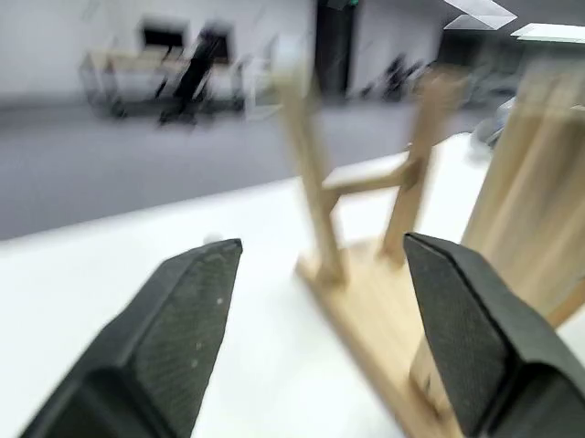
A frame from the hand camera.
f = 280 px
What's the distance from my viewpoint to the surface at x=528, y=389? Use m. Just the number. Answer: 0.05
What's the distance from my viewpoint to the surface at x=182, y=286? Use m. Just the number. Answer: 0.06
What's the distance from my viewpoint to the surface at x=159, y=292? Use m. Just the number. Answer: 0.06
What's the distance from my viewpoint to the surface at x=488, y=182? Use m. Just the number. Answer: 0.14
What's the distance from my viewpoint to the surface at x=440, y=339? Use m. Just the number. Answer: 0.07
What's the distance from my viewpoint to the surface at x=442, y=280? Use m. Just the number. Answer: 0.07
